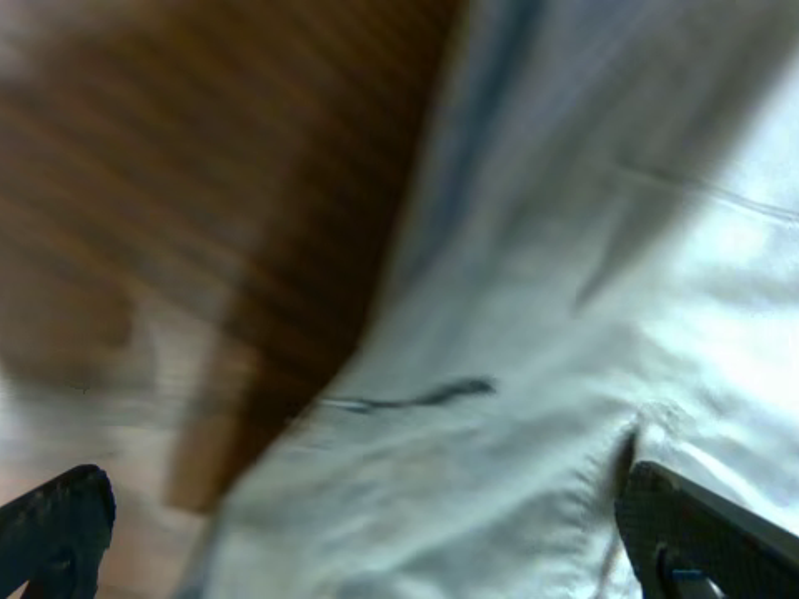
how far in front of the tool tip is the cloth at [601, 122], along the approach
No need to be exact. 6 centimeters more.
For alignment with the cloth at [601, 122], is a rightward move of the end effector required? yes
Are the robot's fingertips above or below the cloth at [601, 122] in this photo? The robot's fingertips appear below the cloth at [601, 122] in the photo.
